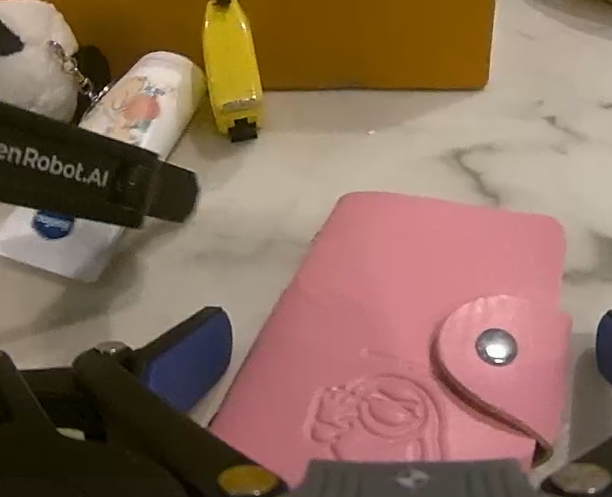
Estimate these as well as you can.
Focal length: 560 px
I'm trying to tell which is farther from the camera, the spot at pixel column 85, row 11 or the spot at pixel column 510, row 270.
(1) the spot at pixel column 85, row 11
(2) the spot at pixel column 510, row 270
1
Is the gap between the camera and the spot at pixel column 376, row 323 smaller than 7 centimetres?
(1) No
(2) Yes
1
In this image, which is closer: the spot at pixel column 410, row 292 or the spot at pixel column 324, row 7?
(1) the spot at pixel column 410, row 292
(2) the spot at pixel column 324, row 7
1
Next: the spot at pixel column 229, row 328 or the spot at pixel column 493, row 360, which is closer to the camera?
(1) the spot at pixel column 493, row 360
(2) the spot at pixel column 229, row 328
1
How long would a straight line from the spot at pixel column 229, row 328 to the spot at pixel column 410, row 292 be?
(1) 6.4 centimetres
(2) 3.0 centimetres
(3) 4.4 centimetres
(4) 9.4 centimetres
3
